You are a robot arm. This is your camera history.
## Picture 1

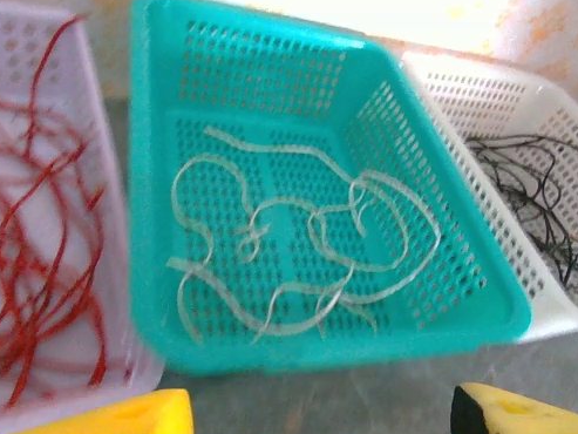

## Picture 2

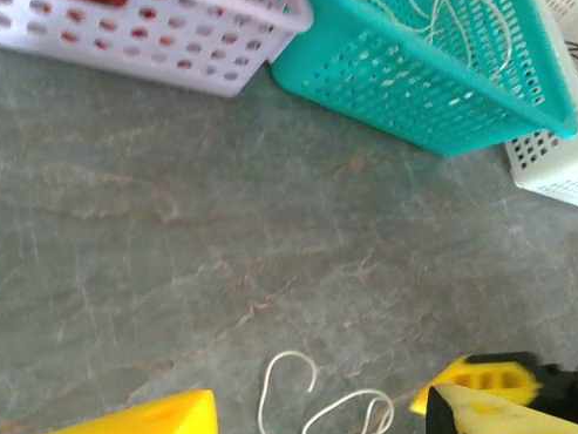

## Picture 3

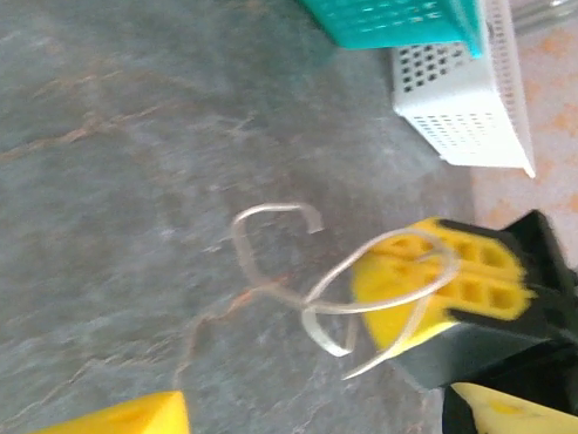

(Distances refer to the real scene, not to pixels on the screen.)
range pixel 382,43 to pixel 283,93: 4.5 inches.
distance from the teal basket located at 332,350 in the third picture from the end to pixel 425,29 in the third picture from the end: 17.0 inches.
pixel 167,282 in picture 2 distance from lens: 9.4 inches.
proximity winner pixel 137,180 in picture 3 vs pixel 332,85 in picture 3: Pixel 137,180 in picture 3.
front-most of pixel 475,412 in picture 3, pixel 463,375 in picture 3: Pixel 475,412 in picture 3.
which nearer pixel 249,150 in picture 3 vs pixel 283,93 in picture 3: Pixel 249,150 in picture 3.
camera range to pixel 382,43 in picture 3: 14.4 inches.
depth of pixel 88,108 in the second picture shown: 10.1 inches.
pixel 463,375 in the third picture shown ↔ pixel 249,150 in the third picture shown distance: 6.3 inches.
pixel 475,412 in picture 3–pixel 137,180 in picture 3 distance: 6.3 inches.
